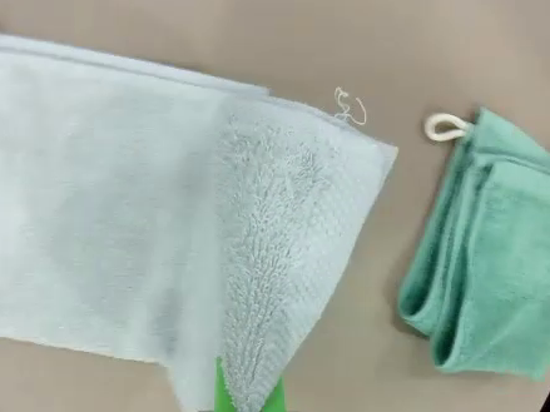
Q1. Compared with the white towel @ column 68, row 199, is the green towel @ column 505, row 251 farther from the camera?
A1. Yep

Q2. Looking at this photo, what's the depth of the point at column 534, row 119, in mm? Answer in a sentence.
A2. The estimated depth of the point at column 534, row 119 from the camera is 324 mm.

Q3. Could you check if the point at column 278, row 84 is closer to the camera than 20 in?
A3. Yep

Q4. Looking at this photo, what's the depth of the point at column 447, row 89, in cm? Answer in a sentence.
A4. From where the picture was taken, the point at column 447, row 89 is about 29.5 cm away.

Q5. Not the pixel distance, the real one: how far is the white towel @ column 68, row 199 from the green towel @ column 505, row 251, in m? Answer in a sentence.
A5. Measured point to point, the white towel @ column 68, row 199 and the green towel @ column 505, row 251 are 0.306 m apart.

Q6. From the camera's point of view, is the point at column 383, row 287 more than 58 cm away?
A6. Nope

